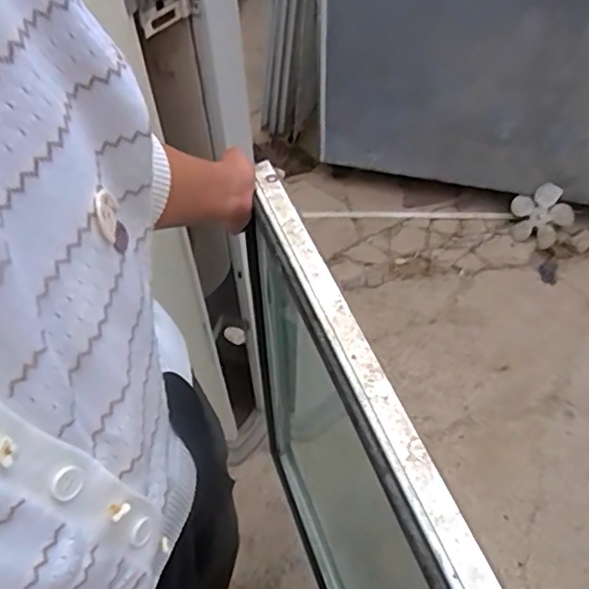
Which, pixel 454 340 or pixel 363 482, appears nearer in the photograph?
pixel 363 482

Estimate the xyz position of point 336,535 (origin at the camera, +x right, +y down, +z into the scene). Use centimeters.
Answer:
(9.1, 51.6, 120.0)

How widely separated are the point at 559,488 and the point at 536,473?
0.058m

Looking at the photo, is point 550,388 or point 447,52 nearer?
point 550,388

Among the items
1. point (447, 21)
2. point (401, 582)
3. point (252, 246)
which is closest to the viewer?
point (252, 246)

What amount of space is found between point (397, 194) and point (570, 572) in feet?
3.933

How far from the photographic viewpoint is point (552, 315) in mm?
1613

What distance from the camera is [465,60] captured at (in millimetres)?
1670

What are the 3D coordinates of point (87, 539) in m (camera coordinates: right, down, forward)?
(-0.094, 0.112, 0.257)

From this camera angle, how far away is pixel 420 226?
1.824 m

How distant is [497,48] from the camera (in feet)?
5.227

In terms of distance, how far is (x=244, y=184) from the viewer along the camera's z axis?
663 millimetres

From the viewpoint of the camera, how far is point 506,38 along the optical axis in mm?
1574

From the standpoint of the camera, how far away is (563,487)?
1.271 metres

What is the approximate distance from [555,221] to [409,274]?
456mm

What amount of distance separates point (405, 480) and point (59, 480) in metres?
0.277

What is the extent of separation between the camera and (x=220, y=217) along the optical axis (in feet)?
2.112

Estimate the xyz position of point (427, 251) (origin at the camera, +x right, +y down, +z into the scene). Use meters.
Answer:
(0.408, -0.128, 1.780)

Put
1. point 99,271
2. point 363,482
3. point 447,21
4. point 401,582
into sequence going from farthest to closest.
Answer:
point 447,21 → point 363,482 → point 401,582 → point 99,271

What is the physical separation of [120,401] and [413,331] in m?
1.385

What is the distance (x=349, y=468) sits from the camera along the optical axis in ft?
4.223

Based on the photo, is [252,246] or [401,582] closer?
[252,246]

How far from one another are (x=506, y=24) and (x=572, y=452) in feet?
3.616
